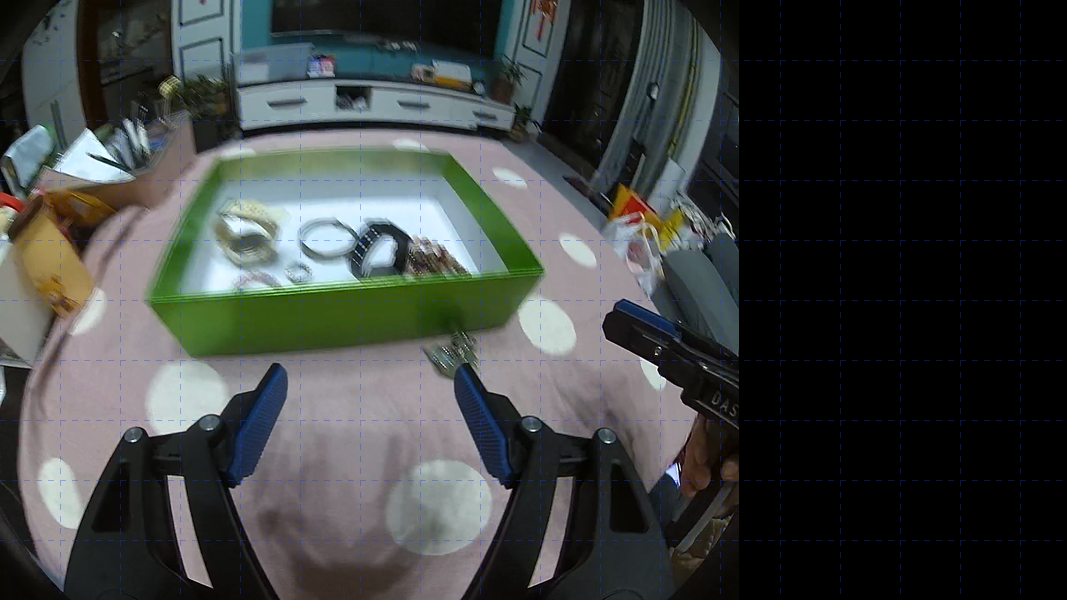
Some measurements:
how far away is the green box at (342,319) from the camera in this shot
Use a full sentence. In camera coordinates, the green box at (342,319) has a depth of 0.181 m.
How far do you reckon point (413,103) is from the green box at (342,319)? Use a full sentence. As the crow flies, point (413,103) to the green box at (342,319) is 1.939 m.
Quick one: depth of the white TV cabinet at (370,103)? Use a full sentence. As far as I can tell, the white TV cabinet at (370,103) is 1.552 m from the camera.
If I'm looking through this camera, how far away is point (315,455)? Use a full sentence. Measured from the camera, point (315,455) is 0.160 m away.
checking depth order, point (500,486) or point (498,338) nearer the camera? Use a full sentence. Between point (500,486) and point (498,338), the one closer to the camera is point (500,486).
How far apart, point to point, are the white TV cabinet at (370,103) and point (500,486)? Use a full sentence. The Euclidean distance from the white TV cabinet at (370,103) to point (500,486) measures 1.960 m.
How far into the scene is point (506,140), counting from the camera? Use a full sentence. From where the picture was taken, point (506,140) is about 2.079 m away.
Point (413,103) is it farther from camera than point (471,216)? yes
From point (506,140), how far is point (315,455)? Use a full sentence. The segment joining point (506,140) and point (315,455) has a length of 2.735 m.
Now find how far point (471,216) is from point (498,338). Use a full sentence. The segment joining point (498,338) and point (471,216) has a length of 0.130 m.
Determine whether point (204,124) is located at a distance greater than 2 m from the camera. no
